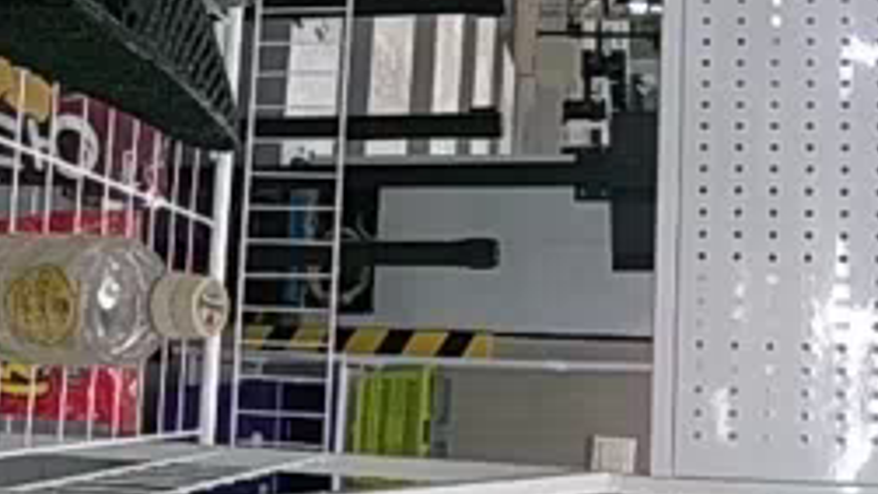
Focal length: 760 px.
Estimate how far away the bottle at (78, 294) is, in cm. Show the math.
Actual size ~ 6.0 cm
Endpoints: (78, 236), (78, 366)
Size in pixels = 366 - 236 = 130 px
Distance = focal length * actual size / size in pixels = 760 * 6.0 / 130 = 35.1 cm
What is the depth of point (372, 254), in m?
1.822
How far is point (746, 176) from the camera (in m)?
0.546
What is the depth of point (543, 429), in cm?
218.4
